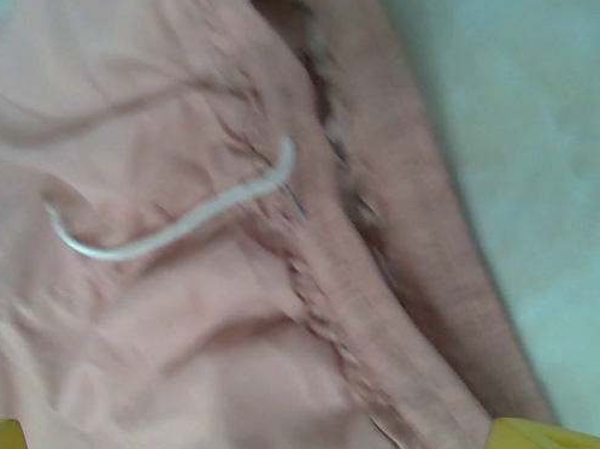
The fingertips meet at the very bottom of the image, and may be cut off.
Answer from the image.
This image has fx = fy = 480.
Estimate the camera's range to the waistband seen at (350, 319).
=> ~19.7 cm.
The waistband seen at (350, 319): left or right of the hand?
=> Right.
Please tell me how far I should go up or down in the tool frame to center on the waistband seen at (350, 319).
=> Down: 3.4 cm.
